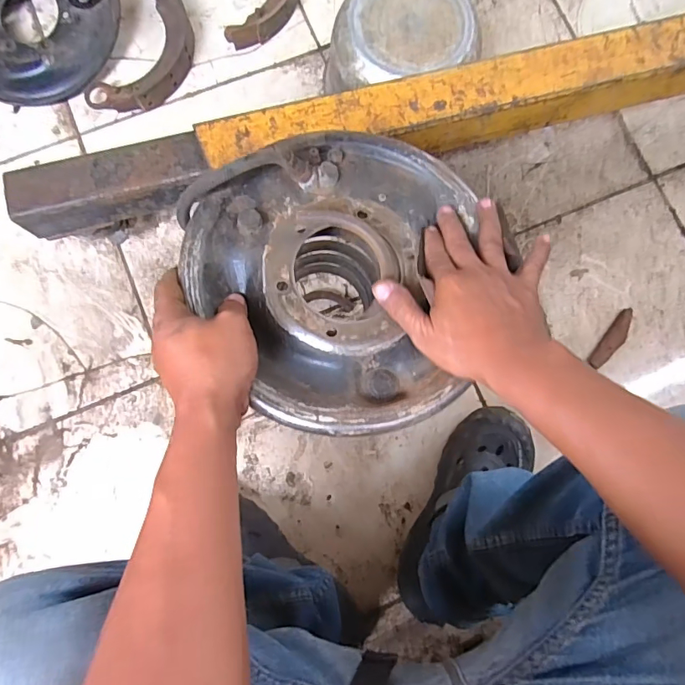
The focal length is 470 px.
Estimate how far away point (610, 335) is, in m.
0.70
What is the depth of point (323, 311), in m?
0.37
